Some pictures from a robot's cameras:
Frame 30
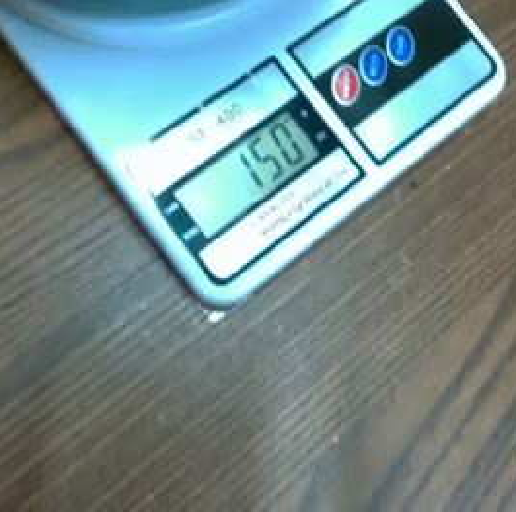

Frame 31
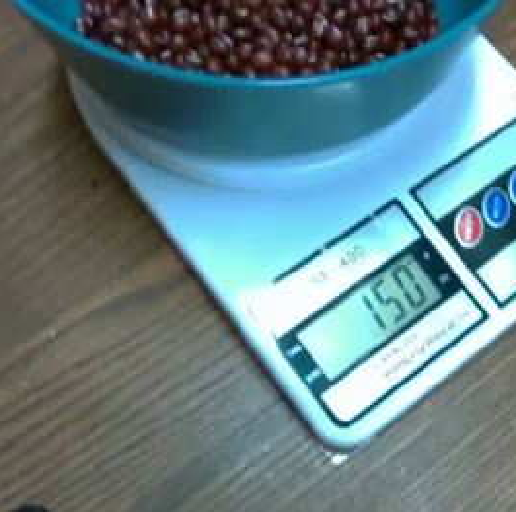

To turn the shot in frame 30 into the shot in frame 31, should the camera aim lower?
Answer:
no
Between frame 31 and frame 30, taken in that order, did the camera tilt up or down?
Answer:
down
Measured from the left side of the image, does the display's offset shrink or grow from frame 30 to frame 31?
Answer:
grow
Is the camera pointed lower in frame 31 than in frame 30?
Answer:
no
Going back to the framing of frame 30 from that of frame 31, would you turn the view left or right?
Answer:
right
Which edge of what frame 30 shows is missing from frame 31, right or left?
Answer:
right
